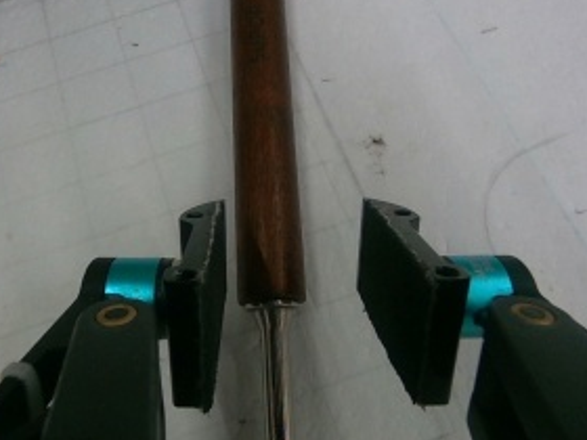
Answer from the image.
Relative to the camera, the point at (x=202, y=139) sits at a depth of 5.5 inches.
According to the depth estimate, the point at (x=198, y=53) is 6.0 inches from the camera.
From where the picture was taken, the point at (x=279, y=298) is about 4.3 inches away.
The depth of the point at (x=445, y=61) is 6.0 inches.
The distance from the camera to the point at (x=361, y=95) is 5.8 inches.
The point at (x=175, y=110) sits 5.7 inches from the camera.
